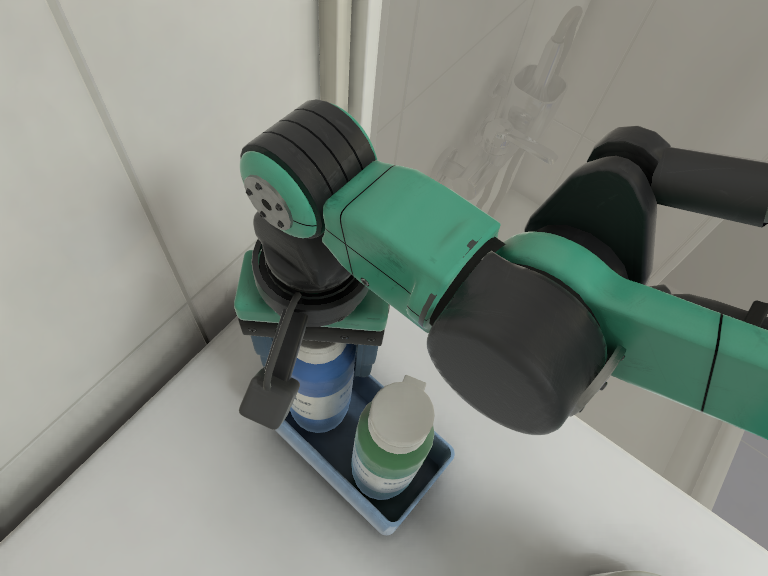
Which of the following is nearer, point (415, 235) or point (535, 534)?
point (415, 235)

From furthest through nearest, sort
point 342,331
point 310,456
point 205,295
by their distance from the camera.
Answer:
point 205,295 > point 310,456 > point 342,331

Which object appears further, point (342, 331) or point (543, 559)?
point (543, 559)

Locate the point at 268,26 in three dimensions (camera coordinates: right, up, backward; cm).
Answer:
(-7.6, 17.3, -37.0)

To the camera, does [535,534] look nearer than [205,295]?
Yes

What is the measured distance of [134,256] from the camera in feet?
1.293

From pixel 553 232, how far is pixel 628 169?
1.34 inches

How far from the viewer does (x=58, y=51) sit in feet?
0.863

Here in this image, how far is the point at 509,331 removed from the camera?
158 millimetres

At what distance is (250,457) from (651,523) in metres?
0.339

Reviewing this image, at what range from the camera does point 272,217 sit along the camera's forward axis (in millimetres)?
209

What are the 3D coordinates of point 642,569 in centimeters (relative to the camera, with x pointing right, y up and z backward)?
(20.7, -22.6, -45.0)

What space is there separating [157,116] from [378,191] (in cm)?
21.1

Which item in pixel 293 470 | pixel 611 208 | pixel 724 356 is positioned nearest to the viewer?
pixel 724 356

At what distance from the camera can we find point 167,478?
1.488ft

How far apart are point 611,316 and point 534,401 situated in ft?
0.112

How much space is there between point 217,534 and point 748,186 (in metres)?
0.426

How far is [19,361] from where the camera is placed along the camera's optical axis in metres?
0.361

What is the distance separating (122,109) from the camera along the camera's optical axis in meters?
0.312

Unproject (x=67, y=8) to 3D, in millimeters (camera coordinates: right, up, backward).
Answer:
(-144, 127, -255)

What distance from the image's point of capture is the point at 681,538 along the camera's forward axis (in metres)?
0.464

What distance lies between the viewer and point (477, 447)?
48.7 centimetres

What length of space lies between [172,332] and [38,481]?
15.7cm
